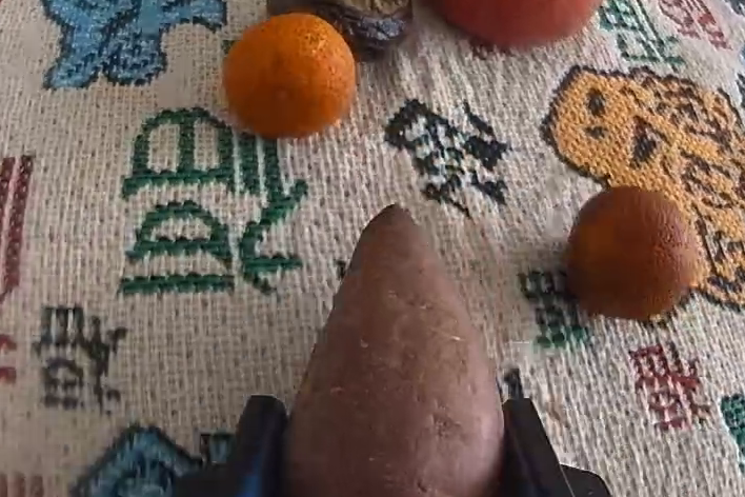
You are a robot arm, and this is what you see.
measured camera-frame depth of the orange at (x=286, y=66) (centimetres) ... 14.5
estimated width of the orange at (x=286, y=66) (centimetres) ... 3.2
